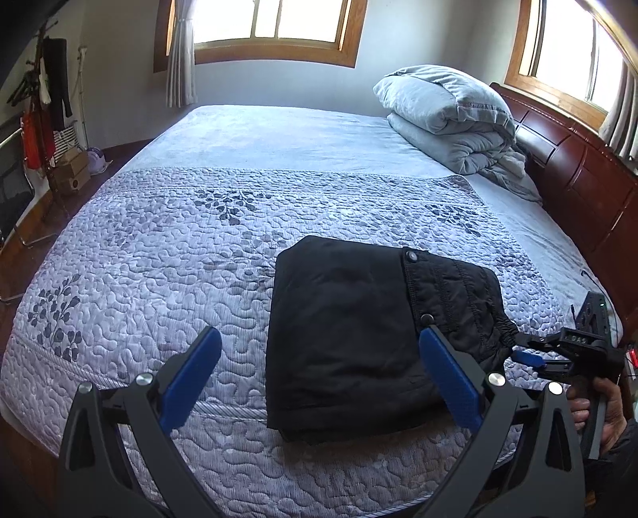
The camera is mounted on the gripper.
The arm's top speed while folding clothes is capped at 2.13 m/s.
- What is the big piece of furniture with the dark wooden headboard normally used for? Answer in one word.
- Sleeping
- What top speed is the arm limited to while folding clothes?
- The arm is limited to 2.13 m/s while folding clothes.
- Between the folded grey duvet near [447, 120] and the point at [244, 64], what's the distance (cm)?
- Just about 157.3 centimetres.
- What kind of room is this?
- A bedroom
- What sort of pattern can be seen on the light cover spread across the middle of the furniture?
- It has wavy quilted stitching with dark grey leafy sprigs printed on it.
